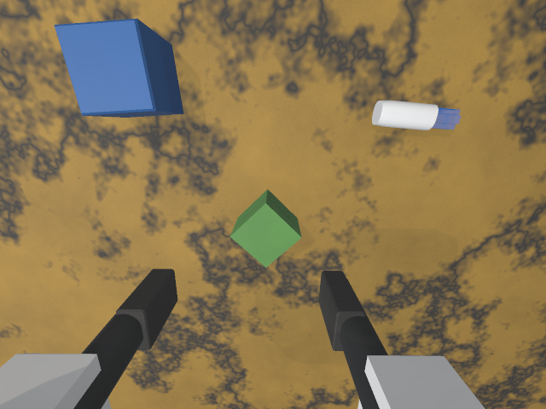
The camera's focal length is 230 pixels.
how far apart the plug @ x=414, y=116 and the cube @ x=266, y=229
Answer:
Between the plug @ x=414, y=116 and the cube @ x=266, y=229, the distance is 11.2 cm.
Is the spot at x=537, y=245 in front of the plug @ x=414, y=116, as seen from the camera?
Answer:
no
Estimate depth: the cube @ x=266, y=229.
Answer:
The cube @ x=266, y=229 is at a depth of 14.4 cm.
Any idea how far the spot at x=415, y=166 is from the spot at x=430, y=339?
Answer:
Measured in 3D, the distance from the spot at x=415, y=166 to the spot at x=430, y=339 is 16.8 cm.
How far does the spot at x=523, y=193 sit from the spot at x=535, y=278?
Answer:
distance from the spot at x=535, y=278 to the spot at x=523, y=193 is roughly 8.1 cm
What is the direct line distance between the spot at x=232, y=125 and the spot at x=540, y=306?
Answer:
Measured point to point, the spot at x=232, y=125 and the spot at x=540, y=306 are 29.9 cm apart.
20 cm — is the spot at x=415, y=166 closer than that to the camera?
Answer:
yes
